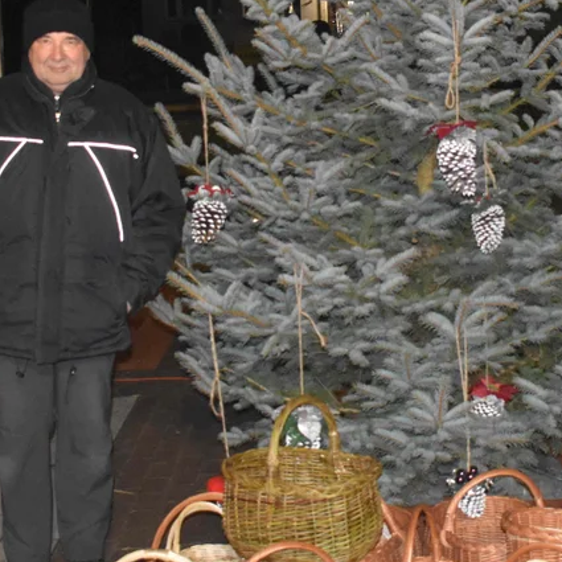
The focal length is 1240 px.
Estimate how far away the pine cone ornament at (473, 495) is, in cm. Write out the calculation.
Endpoints: (471, 465), (471, 518)
True size ~ 19.4 cm
Size in the image = 518 - 465 = 53 px
Depth = focal length * true size / size in the image = 1240 * 19.4 / 53 = 453.9 cm
